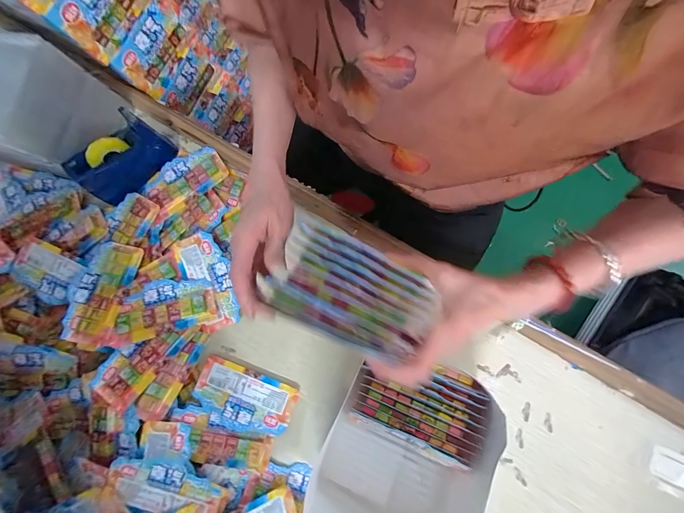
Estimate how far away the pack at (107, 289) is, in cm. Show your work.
Opposite edges: (122, 244), (79, 347)
Actual span: about 16.1 cm
Span in pixels = sqrt((122 - 79)^2 + (347 - 244)^2) = 112 px
Focal length: about 300 px
Distance = focal length * actual span / span in pixels = 300 * 16.1 / 112 = 43.1 cm
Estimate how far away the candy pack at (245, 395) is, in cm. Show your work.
Opposite edges: (196, 382), (290, 417)
Actual span: about 14.2 cm
Span in pixels = sqrt((290 - 196)^2 + (417 - 382)^2) = 100 px
Distance = focal length * actual span / span in pixels = 300 * 14.2 / 100 = 42.6 cm
